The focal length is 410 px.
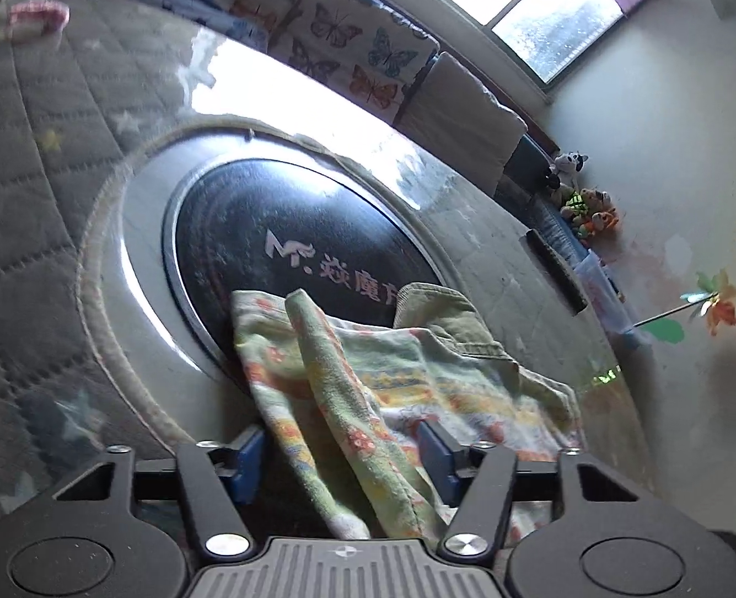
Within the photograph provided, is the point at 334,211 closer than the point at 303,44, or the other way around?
the point at 334,211

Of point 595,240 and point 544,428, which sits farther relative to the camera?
point 595,240

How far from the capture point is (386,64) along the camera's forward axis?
1554mm

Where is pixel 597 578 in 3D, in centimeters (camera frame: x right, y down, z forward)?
(3.5, 4.0, 4.3)

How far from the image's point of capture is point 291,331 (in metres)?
0.198

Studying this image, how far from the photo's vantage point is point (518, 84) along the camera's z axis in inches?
97.83

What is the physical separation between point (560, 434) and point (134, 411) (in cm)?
32.7

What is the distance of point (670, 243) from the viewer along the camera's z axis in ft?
5.208

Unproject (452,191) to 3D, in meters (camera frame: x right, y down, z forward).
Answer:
(0.118, -0.151, 0.552)

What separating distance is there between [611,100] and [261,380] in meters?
2.878

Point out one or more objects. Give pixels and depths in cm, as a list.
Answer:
- garment (399, 375): 21.8 cm
- black round hotplate (289, 238): 27.1 cm

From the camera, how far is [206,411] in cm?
16.3

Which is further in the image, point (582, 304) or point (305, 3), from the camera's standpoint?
point (305, 3)

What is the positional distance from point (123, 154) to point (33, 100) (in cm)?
9.1

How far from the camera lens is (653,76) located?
72.61 inches

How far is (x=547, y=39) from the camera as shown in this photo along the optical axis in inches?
91.24

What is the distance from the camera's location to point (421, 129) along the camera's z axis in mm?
1771

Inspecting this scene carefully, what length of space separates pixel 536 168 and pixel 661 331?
3.772 ft
